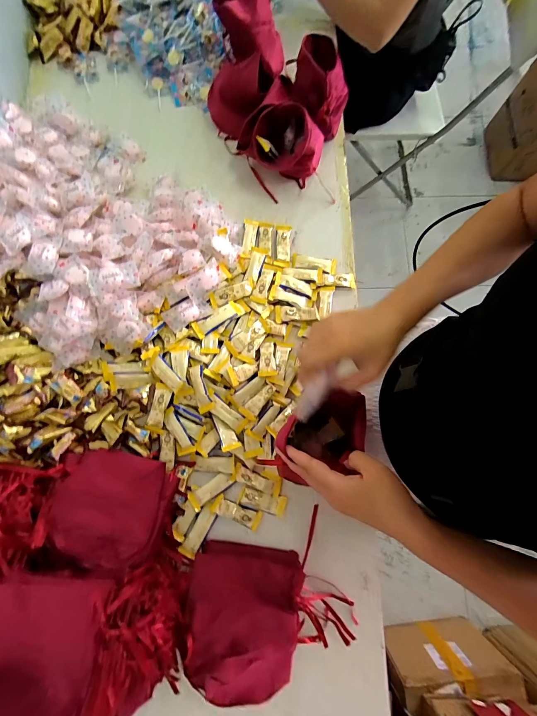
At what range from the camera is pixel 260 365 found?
21.08 inches

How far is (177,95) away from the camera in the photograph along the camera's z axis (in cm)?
67.9

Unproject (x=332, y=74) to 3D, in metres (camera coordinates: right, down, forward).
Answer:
(0.115, -0.505, 0.558)

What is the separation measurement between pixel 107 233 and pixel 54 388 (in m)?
0.29

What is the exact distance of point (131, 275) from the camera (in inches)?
20.48

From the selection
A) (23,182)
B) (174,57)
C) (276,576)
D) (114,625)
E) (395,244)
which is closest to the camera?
(114,625)

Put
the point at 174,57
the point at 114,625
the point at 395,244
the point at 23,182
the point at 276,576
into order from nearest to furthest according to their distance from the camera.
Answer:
the point at 114,625
the point at 276,576
the point at 23,182
the point at 174,57
the point at 395,244

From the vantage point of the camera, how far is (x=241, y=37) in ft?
2.00

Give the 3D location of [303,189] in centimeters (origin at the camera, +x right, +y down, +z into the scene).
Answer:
(7.1, -33.6, 62.6)

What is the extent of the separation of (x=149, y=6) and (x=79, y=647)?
111.4cm

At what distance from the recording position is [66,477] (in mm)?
484

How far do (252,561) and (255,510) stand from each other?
0.07 m

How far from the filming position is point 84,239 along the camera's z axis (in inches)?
21.14

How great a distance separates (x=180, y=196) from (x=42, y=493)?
1.861ft

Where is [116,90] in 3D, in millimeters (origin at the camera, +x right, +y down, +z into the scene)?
(-329, -581, 679)

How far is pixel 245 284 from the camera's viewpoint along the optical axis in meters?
0.56

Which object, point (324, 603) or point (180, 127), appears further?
point (180, 127)

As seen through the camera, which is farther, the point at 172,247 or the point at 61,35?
the point at 61,35

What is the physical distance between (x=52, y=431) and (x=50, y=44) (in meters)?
0.83

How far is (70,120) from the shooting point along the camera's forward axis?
632 millimetres

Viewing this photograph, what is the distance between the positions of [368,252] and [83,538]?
146.6 centimetres

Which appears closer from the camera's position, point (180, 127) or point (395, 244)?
point (180, 127)

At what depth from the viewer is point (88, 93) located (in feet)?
2.22
